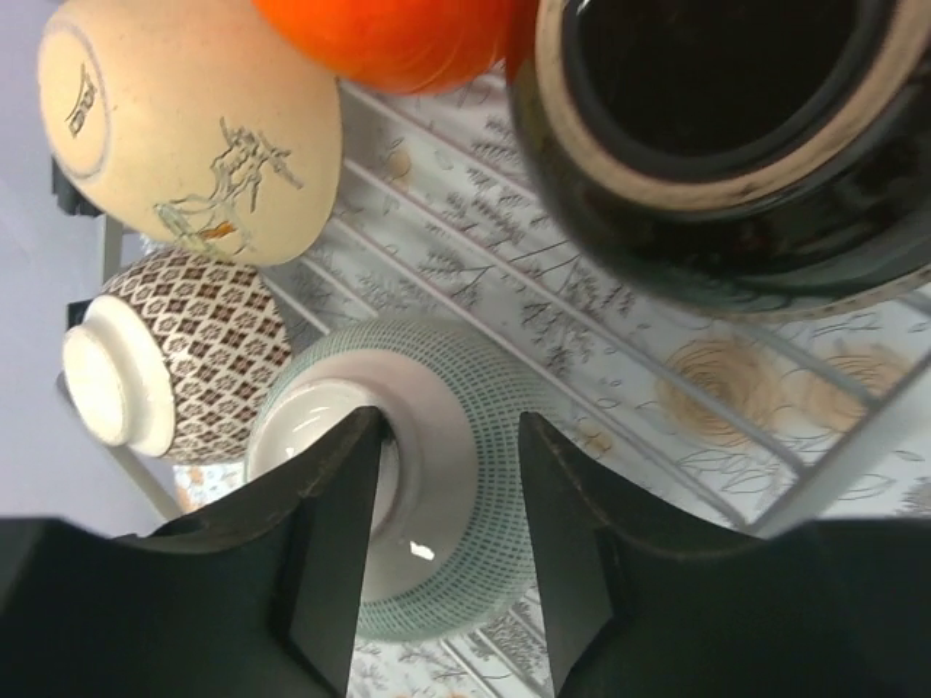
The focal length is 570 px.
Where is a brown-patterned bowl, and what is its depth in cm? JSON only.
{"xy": [175, 349], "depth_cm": 23.0}
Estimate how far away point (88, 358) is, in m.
0.236
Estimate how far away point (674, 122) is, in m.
0.084
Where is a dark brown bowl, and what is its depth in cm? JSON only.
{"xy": [713, 133], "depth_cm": 8.2}
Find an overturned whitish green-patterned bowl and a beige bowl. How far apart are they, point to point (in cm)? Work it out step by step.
Overturned whitish green-patterned bowl: at (453, 495), depth ≈ 14.3 cm
Beige bowl: at (189, 124), depth ≈ 17.4 cm
Offset in the image plane ≈ 13.4 cm
Depth offset = 17.4 − 14.3 = 3.1 cm
Total distance = √(offset in the image plane² + depth offset²) = √(13.4² + 3.1²) = 13.8 cm
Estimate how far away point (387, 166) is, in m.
0.249
